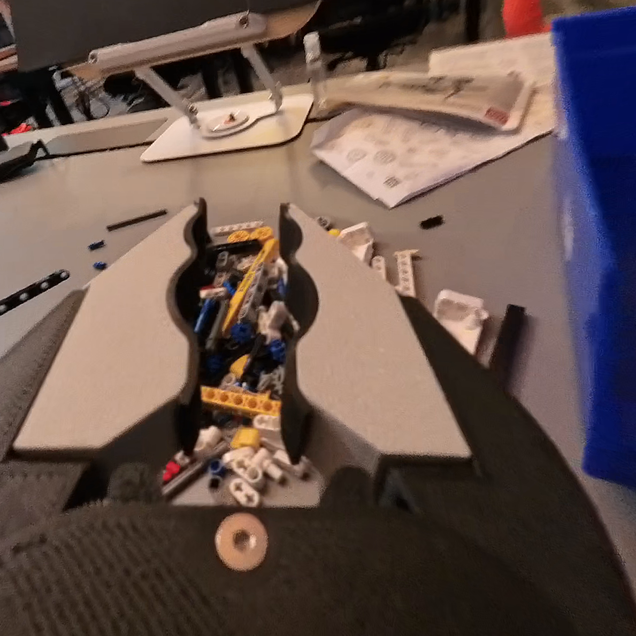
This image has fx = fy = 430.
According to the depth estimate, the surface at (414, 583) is 5 cm from the camera.
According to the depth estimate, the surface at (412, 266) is 29 cm from the camera.
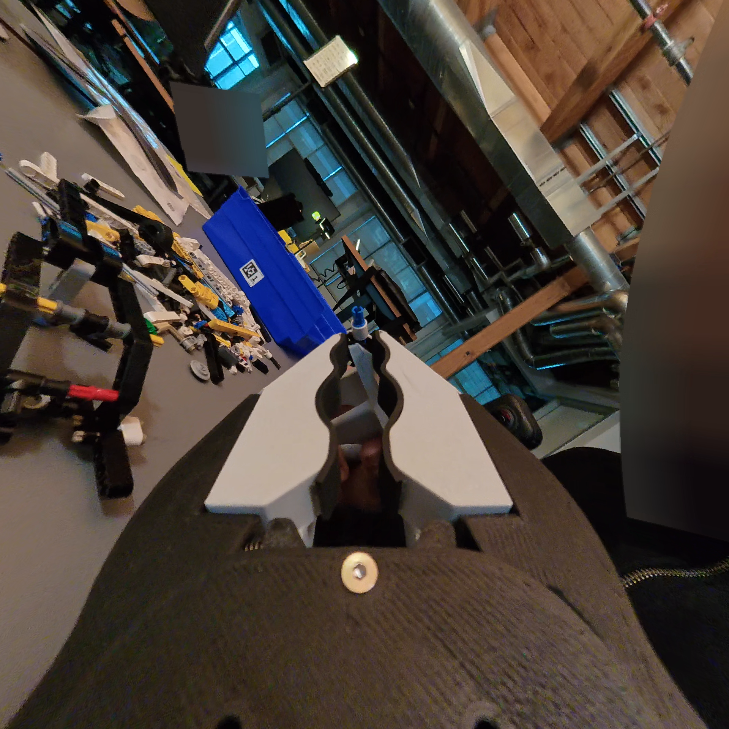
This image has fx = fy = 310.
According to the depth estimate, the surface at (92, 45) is 351 cm from the camera.
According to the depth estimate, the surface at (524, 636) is 4 cm from the camera.
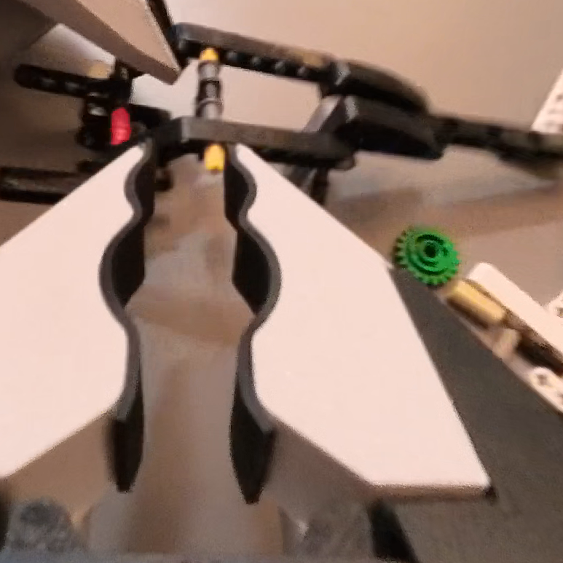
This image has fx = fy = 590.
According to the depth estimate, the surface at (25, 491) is 6 cm from the camera.
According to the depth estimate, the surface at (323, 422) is 7 cm from the camera.
